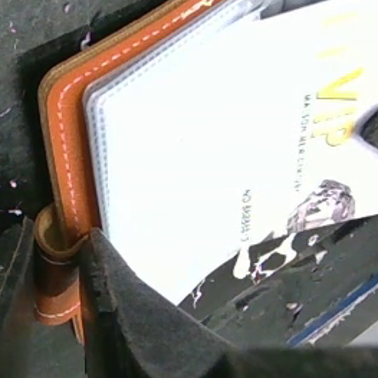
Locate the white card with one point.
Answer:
(269, 118)

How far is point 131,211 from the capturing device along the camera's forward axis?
149 mm

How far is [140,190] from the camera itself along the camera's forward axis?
0.147 meters

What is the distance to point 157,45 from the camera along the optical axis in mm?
133

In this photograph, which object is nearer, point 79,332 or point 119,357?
point 119,357

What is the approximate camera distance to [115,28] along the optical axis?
0.428 feet

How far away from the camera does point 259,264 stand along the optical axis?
0.254 meters

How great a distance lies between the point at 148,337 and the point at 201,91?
76 mm

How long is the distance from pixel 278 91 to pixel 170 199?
38mm

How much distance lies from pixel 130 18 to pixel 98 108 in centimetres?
2.3

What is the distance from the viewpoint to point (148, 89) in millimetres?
131

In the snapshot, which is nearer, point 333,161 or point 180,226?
point 180,226

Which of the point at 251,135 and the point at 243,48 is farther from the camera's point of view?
the point at 251,135

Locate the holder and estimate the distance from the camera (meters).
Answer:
(69, 118), 0.126 meters

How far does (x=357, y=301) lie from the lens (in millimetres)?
369

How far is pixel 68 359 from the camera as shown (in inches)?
7.60

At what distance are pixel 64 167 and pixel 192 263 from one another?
0.065 metres

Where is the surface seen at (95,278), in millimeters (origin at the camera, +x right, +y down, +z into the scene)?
(-17, 16, 109)

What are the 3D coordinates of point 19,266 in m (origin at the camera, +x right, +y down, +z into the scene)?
(-0.032, 0.015, 0.116)
